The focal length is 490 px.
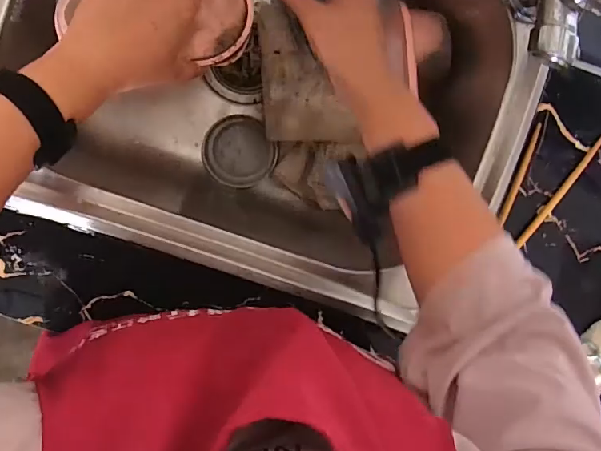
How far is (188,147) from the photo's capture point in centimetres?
55.9

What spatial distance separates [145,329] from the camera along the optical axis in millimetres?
305

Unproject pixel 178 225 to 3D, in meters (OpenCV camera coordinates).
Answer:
(-0.098, -0.001, 0.391)

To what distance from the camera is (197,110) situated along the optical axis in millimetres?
559

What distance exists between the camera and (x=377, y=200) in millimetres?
354

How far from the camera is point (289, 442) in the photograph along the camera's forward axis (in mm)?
198

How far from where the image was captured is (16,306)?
38.2 centimetres

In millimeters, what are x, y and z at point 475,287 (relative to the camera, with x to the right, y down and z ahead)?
(111, 35, 296)

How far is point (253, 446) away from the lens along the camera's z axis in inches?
7.78

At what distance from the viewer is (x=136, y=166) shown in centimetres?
55.7

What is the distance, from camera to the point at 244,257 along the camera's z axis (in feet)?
1.32
